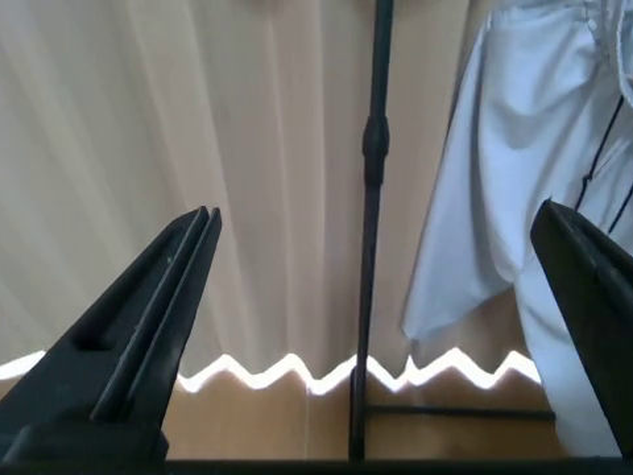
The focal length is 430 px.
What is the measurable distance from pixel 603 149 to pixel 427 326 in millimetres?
517

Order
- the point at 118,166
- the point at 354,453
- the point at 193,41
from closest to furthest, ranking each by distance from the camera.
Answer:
1. the point at 193,41
2. the point at 118,166
3. the point at 354,453

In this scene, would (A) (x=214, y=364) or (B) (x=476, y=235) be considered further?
(A) (x=214, y=364)

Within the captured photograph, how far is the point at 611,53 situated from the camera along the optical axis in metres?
0.45

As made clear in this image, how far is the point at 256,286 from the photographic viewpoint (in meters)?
0.95

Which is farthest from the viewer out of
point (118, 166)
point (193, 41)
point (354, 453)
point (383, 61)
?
point (354, 453)

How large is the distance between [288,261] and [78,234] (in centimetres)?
40.1

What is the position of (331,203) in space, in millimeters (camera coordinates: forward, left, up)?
(788, -30, 62)

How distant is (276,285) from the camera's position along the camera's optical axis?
0.95 m

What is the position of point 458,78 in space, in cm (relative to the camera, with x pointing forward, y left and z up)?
(62.2, -21.0, 23.6)

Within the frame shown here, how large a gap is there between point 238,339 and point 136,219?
0.42 metres

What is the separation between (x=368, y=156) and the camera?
54.4 centimetres

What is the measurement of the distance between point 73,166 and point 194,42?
0.31 metres

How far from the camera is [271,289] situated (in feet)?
3.15

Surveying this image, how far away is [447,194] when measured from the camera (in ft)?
2.38

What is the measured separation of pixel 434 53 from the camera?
1.959 ft

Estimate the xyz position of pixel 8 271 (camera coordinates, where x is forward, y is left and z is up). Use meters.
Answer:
(0.912, 0.626, -0.069)

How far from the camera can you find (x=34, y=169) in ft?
2.44

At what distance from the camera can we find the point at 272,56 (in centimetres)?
61.4

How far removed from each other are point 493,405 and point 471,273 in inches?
19.20

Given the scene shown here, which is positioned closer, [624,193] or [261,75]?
[624,193]

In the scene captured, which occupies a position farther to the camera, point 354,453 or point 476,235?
point 354,453

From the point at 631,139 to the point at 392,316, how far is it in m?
0.64
